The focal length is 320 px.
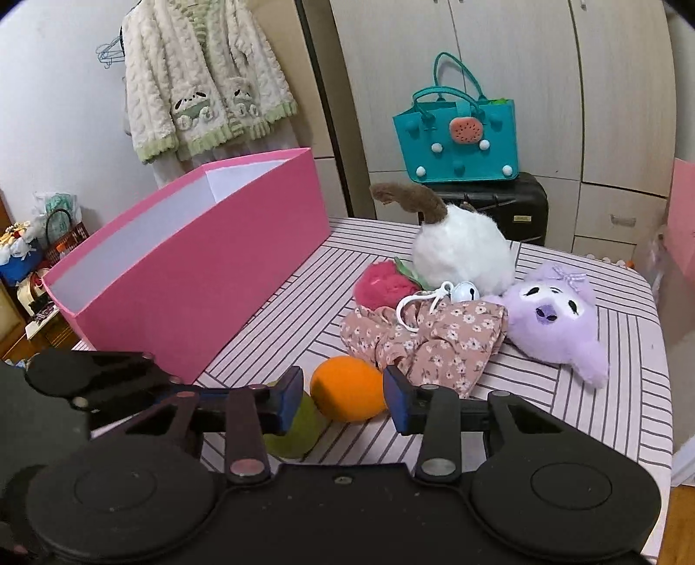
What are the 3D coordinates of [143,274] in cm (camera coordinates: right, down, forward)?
(-13.5, -1.9, 19.0)

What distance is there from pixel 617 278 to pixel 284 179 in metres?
0.345

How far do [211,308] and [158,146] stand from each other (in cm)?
77.0

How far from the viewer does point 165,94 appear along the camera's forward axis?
0.694 meters

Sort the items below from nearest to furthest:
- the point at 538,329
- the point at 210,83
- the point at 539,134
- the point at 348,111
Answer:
the point at 538,329
the point at 539,134
the point at 210,83
the point at 348,111

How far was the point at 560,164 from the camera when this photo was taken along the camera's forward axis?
0.731 m

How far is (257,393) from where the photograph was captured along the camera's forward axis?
0.104 m

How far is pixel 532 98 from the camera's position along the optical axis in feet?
2.126

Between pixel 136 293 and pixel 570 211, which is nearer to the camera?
pixel 136 293

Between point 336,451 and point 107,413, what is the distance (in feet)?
0.431

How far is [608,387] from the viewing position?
6.21 inches

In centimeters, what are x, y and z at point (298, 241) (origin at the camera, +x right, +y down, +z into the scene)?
(-4.6, -6.3, 33.7)

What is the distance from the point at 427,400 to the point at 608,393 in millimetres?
162

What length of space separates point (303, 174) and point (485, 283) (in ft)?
0.717

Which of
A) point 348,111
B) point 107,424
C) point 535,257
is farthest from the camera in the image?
point 348,111

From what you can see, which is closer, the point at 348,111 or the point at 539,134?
the point at 539,134

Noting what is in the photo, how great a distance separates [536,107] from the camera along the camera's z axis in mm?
659

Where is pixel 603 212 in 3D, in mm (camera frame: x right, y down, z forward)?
(825, -281, 743)

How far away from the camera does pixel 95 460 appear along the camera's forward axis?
1.86 inches

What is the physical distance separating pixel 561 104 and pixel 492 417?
973 millimetres

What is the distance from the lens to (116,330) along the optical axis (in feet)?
0.581

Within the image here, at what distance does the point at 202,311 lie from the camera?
9.58 inches
